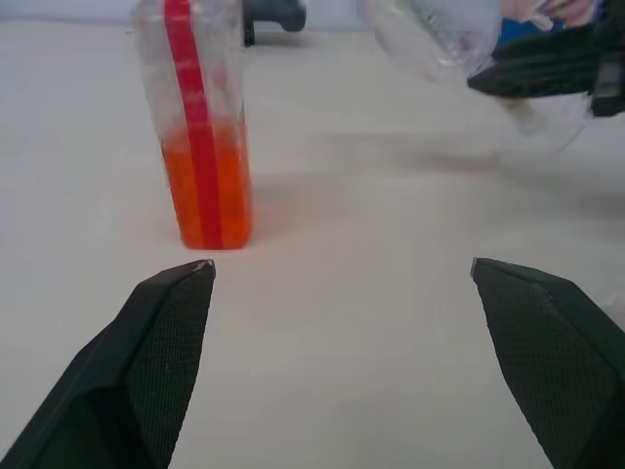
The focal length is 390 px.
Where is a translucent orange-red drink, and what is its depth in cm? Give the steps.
Position in the image: (216, 224)
Endpoints: (171, 190), (249, 183)
Size in the image = sqrt((249 - 171)^2 + (190 - 183)^2) = 78 px
Real size: about 4.4 cm
Depth = focal length * real size / size in the image = 390 * 4.4 / 78 = 22.0 cm
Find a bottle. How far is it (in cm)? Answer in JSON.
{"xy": [187, 39], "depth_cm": 17.6}
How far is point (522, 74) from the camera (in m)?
0.235
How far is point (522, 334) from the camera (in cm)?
7.9
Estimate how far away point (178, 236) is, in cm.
23.6
